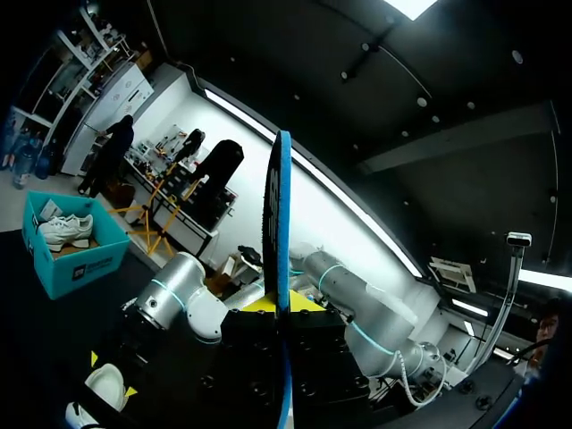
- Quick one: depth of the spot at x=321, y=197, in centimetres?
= 342.0
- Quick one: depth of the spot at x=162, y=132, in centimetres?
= 275.5
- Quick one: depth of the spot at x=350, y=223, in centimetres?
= 354.7
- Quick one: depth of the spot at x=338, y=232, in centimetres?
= 348.6
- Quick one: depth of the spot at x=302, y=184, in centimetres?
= 334.4
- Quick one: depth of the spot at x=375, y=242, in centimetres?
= 368.7
